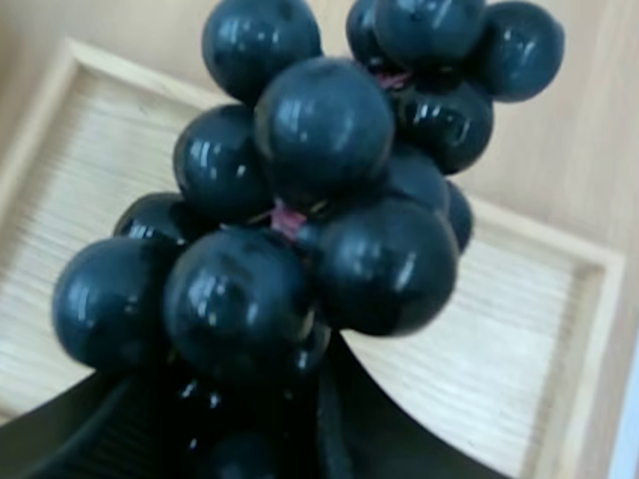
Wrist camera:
**Question:** the depth at the spot at [358, 24] (cm)?
**Answer:** ~11.3 cm

**Question:** Measure the straight-line distance from the spot at [289, 383] to the spot at [358, 24]. In cm, please.
**Answer:** ~6.9 cm

**Question:** Find the distance between the spot at [544, 2] and the spot at [579, 160]. In cm, please.
**Answer:** ~8.6 cm

**Question:** Taking depth into account, what's the distance between the spot at [395, 373] and the spot at [473, 293] (cm)?
**Answer:** ~5.0 cm

**Question:** How far is the spot at [473, 293] from where the picture was taken (cm)?
**Answer:** ~26.5 cm

